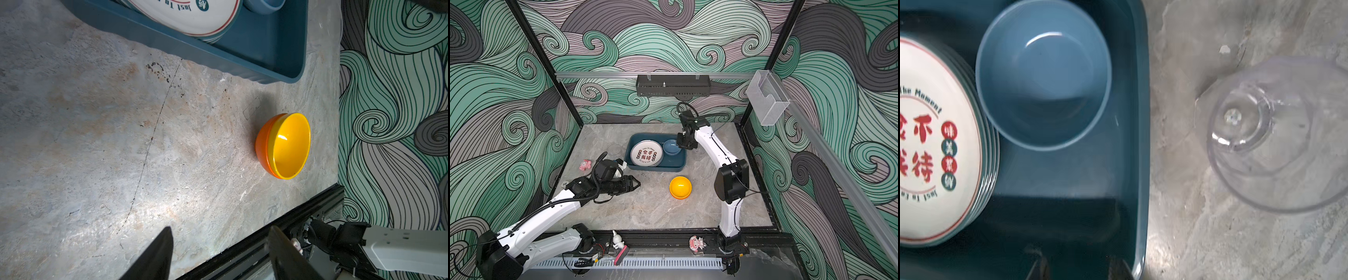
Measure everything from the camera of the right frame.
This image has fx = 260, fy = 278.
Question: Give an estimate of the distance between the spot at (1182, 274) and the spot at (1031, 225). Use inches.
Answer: 6.2 inches

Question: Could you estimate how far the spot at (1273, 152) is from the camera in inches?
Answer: 10.1 inches

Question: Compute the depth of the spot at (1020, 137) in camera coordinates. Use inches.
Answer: 8.5 inches

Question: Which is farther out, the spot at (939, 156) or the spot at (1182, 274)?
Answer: The spot at (1182, 274)

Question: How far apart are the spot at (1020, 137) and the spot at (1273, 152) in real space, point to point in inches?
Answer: 8.6 inches

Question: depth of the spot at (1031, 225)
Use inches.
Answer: 10.8 inches

